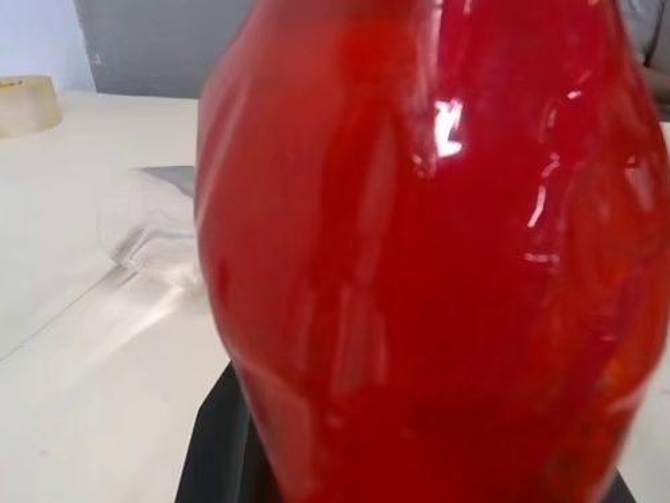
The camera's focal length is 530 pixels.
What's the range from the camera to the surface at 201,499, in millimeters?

In this image, the depth of the surface at 201,499 is roughly 59mm.

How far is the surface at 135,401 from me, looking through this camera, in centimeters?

From where the picture was taken, the surface at 135,401 is about 21.9cm away.

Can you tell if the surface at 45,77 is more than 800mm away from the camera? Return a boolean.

False

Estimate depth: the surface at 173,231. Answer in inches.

In camera coordinates, the surface at 173,231 has a depth of 11.4in.

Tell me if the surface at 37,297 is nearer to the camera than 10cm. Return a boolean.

False

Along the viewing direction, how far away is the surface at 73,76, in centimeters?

The surface at 73,76 lies at roughly 71.7cm from the camera.

